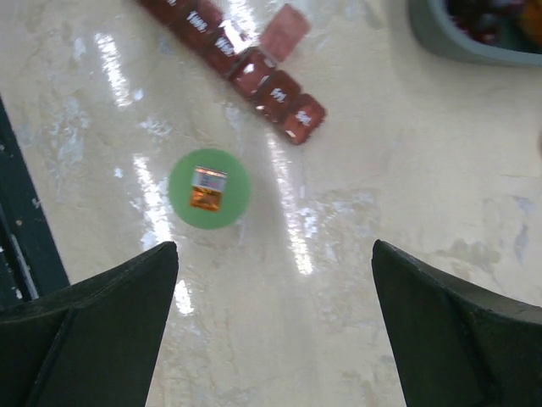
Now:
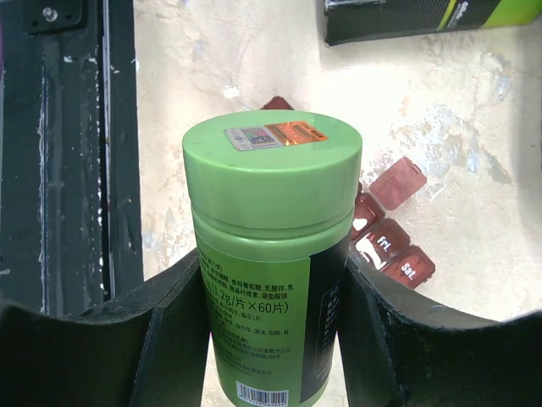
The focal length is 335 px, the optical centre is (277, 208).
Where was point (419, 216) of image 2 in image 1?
[308, 69]
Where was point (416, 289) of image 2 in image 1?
[312, 137]
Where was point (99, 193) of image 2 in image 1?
out of view
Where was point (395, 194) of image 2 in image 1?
[282, 45]
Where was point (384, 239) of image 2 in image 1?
[278, 91]
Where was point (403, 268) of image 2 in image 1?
[300, 116]
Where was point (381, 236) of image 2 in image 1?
[275, 89]
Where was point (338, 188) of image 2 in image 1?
moved
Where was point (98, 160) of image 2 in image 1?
out of view
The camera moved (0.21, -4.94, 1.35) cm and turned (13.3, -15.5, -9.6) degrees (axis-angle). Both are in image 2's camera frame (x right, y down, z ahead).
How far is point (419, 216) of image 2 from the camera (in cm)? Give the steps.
Same point in image 1: (308, 69)
Lens distortion: small
Without the rotation = (308, 69) rotated by (-13.3, 15.5, 9.6) degrees = (416, 162)
Disparity in y = 162 - 216 = -54 px
Pixels from centre = 162 - 208 = -46 px
Depth = (focal length * move down - pixels from centre * move ahead) / disparity = (335 * (-4.94) - (-46) * 1.35) / (-54) = (-1654.9 - (-62.1)) / (-54) = -1592.8 / (-54) = 29.5 cm
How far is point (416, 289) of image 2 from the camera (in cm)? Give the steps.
Same point in image 1: (312, 137)
Lens distortion: small
Without the rotation = (312, 137) rotated by (-13.3, 15.5, 9.6) degrees = (413, 229)
Disparity in y = 229 - 289 = -60 px
Pixels from centre = 229 - 208 = 21 px
Depth = (focal length * move down - pixels from centre * move ahead) / disparity = (335 * (-4.94) - 21 * 1.35) / (-60) = (-1654.9 - 28.35) / (-60) = -1683.25 / (-60) = 28.1 cm
